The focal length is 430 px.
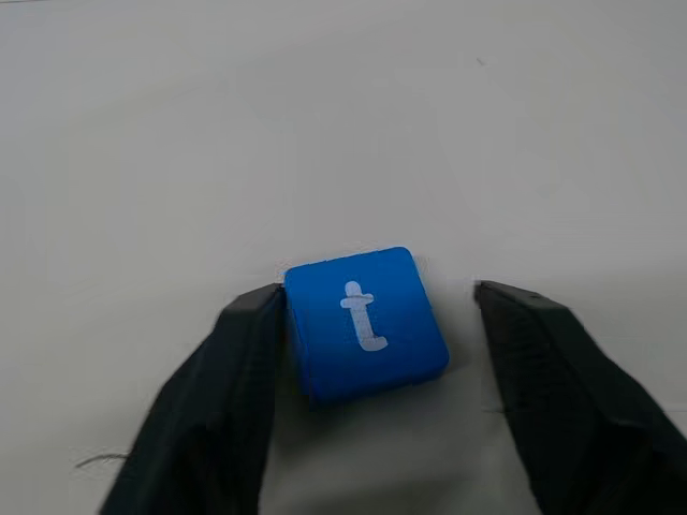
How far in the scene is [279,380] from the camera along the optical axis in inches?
3.89

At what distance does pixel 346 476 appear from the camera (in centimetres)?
8.7

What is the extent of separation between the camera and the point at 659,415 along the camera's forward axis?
0.204ft

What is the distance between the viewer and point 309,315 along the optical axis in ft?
0.313

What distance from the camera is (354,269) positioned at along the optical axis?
103 mm

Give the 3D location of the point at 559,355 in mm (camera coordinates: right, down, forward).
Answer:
(35, 16, 67)

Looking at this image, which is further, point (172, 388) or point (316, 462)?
point (316, 462)

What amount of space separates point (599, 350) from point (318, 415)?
57 millimetres

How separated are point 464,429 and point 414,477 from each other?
15 millimetres

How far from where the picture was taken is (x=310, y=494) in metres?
0.085

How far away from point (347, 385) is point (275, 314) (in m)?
0.021

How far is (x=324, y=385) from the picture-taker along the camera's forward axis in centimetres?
8.8

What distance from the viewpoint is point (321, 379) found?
0.088m

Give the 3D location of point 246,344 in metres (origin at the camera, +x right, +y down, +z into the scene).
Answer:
(-0.016, 0.015, 0.071)

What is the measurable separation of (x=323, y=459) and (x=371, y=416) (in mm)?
14

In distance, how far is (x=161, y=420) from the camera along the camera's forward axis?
62 millimetres

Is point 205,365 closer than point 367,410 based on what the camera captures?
Yes

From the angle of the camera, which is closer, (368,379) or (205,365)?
(205,365)

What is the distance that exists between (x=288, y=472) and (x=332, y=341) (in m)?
0.028

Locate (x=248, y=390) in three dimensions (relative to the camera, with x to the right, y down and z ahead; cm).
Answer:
(-1.5, 2.1, 6.8)

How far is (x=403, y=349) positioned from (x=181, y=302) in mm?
58
